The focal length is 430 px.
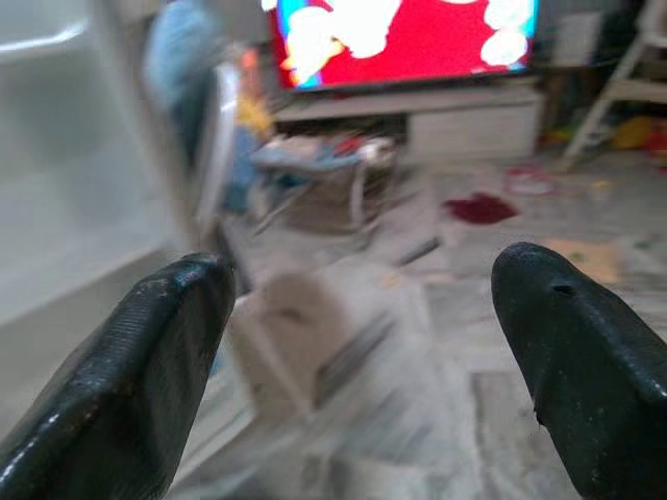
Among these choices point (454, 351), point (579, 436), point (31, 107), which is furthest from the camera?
point (454, 351)

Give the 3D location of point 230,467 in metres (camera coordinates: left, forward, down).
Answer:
(0.218, 0.875, 0.451)

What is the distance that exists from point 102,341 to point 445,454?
93.0cm

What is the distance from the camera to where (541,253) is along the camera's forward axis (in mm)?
93

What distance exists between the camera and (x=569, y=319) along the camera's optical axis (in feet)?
0.23

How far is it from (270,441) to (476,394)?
1.534 ft

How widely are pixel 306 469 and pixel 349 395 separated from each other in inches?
7.44

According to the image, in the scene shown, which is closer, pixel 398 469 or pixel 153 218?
pixel 153 218

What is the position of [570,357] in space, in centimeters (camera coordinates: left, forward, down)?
(-3.9, 7.1, 1.8)

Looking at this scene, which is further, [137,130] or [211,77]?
[211,77]

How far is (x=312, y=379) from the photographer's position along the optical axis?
40.58 inches

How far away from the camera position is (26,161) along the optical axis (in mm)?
393

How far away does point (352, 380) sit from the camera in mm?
1016

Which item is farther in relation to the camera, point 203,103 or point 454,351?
point 454,351

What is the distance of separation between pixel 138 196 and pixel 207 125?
20.1cm

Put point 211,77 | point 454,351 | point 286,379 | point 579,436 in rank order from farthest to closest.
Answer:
point 454,351 → point 286,379 → point 211,77 → point 579,436

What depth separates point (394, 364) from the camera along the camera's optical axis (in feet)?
3.42

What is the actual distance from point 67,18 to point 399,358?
93.3 centimetres

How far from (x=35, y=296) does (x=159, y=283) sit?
1.353ft

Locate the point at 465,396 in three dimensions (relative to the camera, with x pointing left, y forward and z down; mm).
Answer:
(-289, 954, 331)

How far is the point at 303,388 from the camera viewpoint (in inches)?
39.86

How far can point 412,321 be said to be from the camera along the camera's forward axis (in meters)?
1.16

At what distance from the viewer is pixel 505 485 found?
808mm
